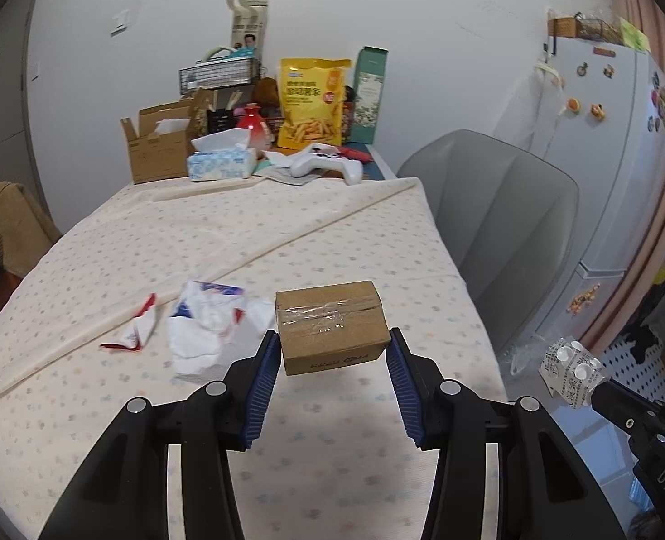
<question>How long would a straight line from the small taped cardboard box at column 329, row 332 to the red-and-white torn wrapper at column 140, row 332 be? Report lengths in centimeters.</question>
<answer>22.8</answer>
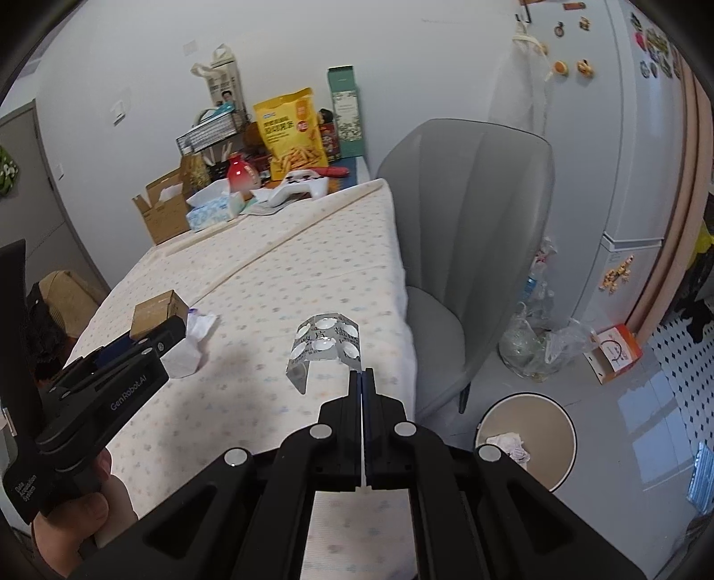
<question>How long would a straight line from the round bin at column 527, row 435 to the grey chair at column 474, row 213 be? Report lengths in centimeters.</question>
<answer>57.6</answer>
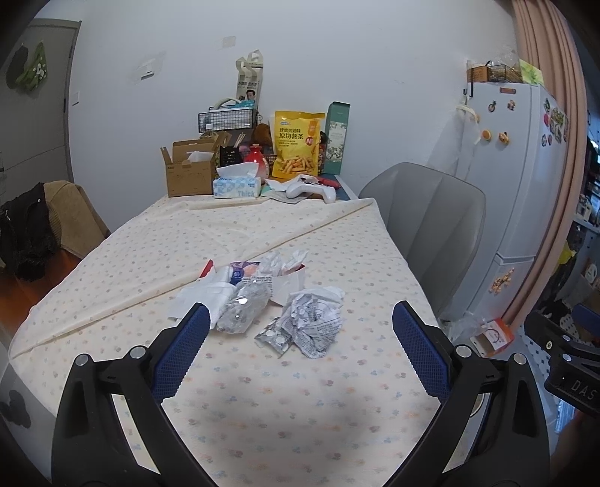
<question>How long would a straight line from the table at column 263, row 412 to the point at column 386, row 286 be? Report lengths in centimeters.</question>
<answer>28.0</answer>
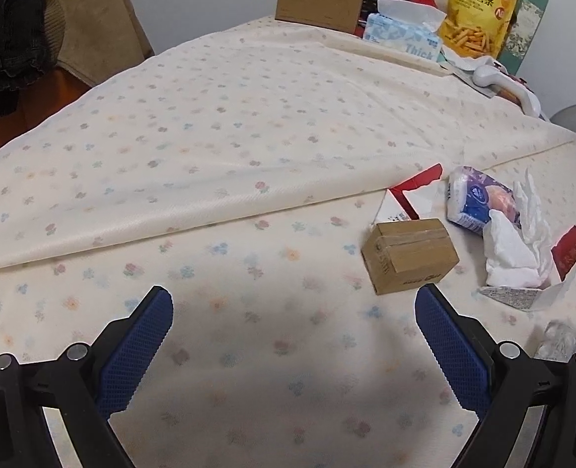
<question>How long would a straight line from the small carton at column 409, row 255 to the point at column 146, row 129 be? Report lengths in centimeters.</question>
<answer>21.5</answer>
